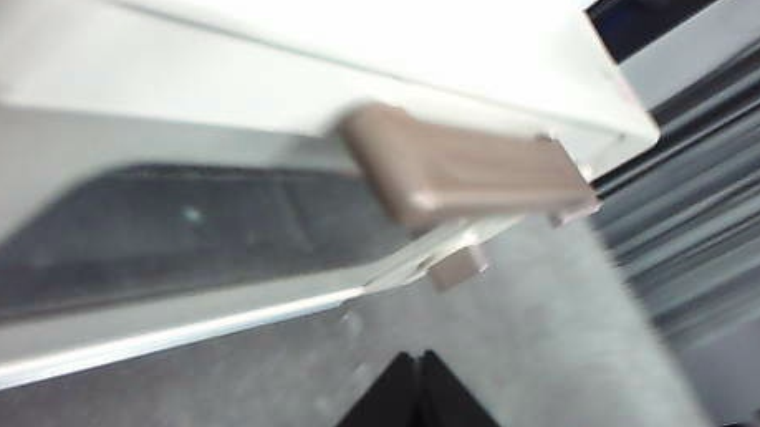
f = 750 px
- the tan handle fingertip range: 2 inches.
